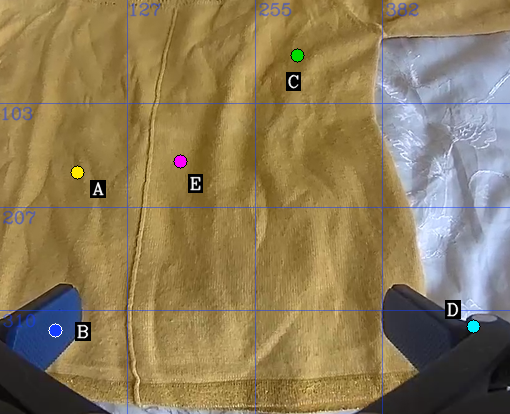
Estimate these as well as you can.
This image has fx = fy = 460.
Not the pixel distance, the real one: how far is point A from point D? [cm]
approx. 31 centimeters
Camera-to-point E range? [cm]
approx. 34 centimeters
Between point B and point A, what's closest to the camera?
point B
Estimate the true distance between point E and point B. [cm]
approx. 23 centimeters
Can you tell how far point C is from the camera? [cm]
approx. 38 centimeters
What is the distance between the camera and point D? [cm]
approx. 9 centimeters
